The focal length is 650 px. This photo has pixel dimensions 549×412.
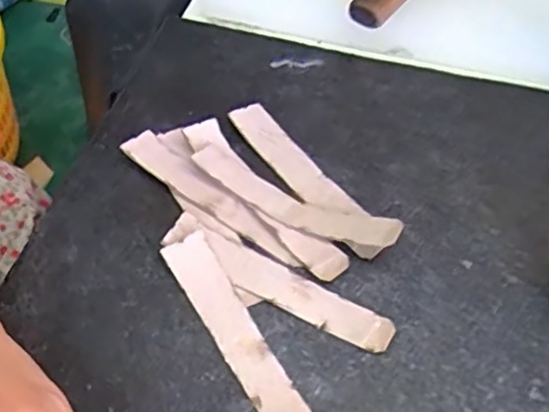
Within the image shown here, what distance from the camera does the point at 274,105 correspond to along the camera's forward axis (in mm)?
385

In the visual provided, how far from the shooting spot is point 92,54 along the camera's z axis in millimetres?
558

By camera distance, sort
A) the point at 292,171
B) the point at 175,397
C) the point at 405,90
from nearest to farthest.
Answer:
the point at 175,397, the point at 292,171, the point at 405,90

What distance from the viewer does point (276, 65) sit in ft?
1.327

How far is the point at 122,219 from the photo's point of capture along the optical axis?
340mm

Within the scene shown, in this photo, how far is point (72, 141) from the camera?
4.476ft

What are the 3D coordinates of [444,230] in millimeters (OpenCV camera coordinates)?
(86, 12, 335)

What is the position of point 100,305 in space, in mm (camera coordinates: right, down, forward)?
(-84, 48, 310)

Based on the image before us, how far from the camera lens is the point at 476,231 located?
336 millimetres

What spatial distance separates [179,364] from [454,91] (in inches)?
8.94

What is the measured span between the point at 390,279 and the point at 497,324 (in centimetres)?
5.2

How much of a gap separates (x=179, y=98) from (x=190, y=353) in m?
0.160

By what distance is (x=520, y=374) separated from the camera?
0.958 ft

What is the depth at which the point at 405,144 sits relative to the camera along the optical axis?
370 mm

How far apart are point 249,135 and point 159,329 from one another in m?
0.124

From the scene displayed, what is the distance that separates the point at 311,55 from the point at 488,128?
11.6 centimetres

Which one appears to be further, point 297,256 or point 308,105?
point 308,105

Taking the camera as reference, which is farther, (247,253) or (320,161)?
(320,161)

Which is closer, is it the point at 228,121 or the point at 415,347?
the point at 415,347

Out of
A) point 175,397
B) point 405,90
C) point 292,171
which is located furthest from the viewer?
point 405,90

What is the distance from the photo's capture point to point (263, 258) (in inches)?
12.72

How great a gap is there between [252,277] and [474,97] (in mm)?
177

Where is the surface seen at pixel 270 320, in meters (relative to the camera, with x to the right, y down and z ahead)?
(-0.002, 0.054, 0.305)
